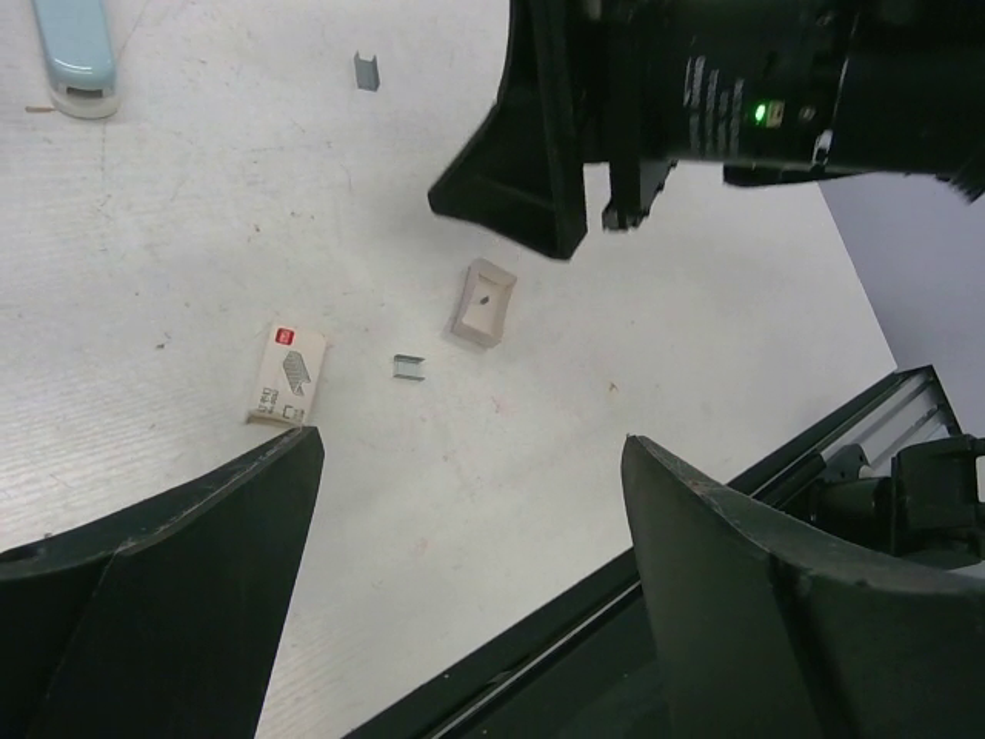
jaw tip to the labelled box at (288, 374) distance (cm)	19
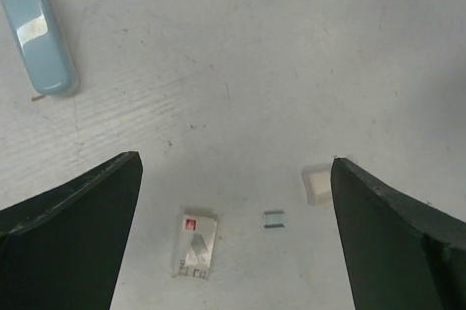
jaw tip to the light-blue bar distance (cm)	22
